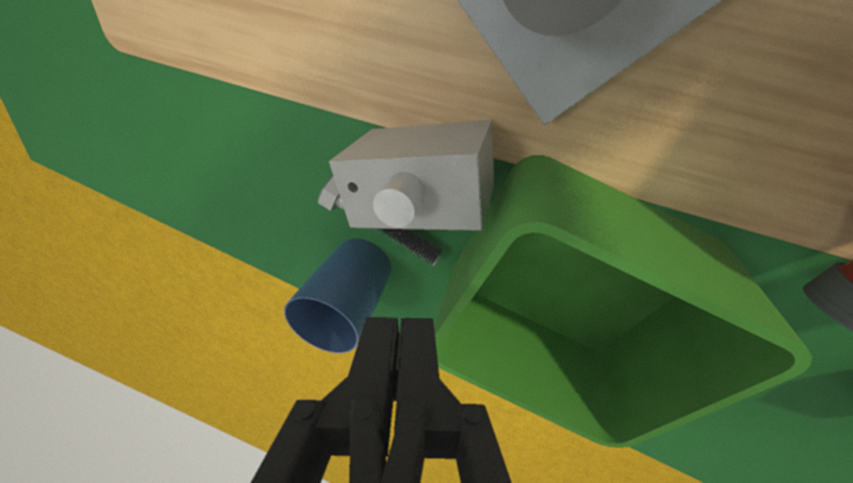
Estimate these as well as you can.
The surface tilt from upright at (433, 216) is 90 deg.
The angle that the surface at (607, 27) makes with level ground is 0 deg.
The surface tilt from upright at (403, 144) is 0 deg.
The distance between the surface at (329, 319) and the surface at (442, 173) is 0.135 meters.
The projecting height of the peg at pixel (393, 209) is 0.015 meters.
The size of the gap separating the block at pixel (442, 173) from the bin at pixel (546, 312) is 0.004 meters.
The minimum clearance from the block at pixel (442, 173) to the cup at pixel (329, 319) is 0.042 meters.
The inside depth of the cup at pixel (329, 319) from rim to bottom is 0.050 meters.
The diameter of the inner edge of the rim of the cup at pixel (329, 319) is 0.043 meters.
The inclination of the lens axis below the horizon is 51 deg.
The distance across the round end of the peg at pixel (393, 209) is 0.016 meters.
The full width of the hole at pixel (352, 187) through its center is 0.005 meters.
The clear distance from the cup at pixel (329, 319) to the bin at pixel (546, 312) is 0.039 meters.
